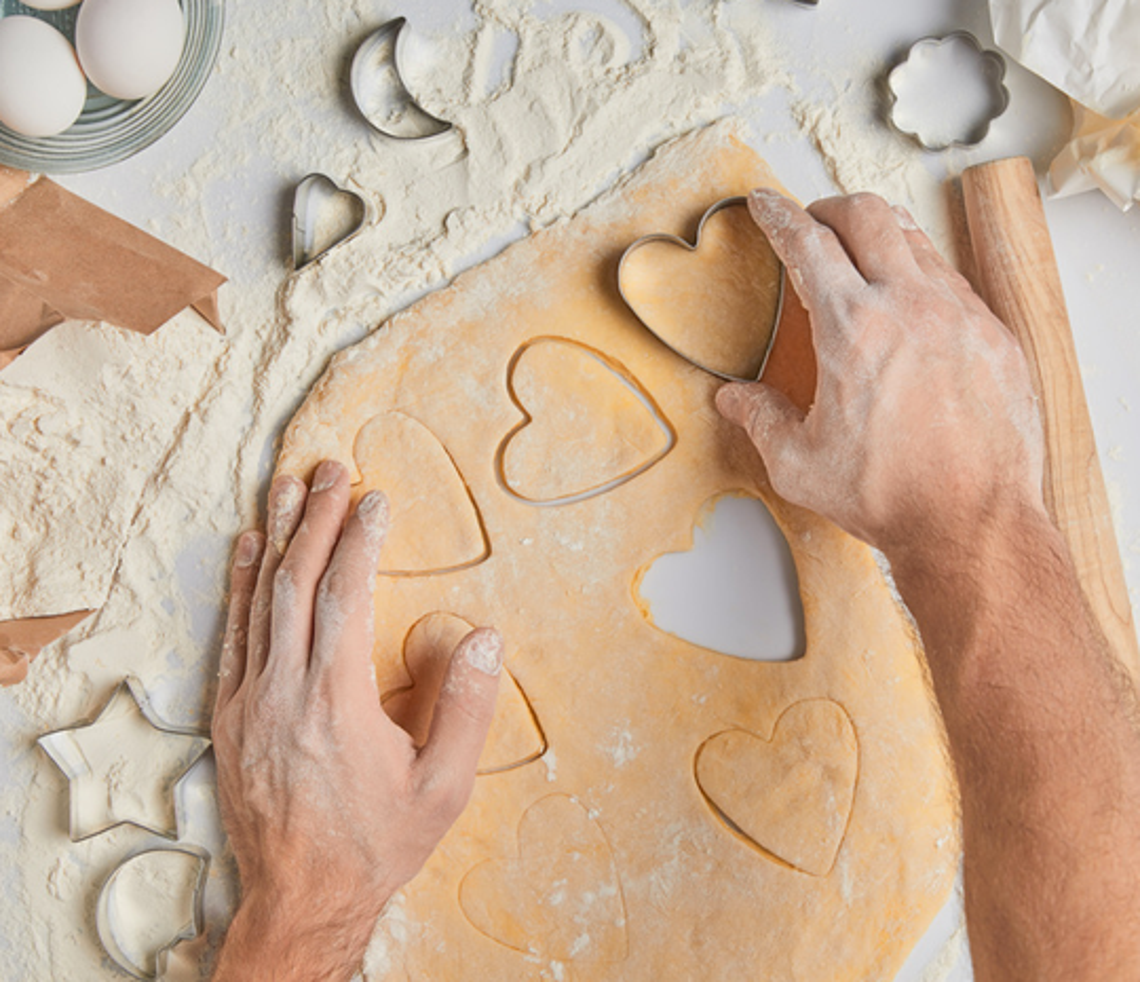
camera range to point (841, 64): 64.3 centimeters.
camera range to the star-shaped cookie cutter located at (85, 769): 62.9 centimeters.
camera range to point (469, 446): 61.9 centimeters.
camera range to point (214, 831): 63.1 centimeters.
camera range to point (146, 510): 63.2 centimeters.
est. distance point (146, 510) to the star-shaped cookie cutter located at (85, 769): 11.3 centimeters.
